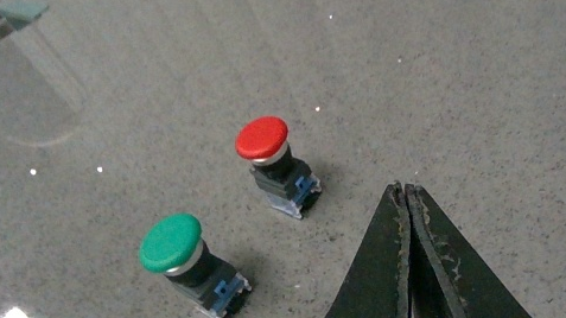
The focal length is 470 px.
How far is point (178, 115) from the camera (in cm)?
48.8
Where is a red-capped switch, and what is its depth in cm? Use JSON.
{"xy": [286, 179], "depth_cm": 33.1}
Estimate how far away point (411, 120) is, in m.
0.394
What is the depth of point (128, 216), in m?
0.403
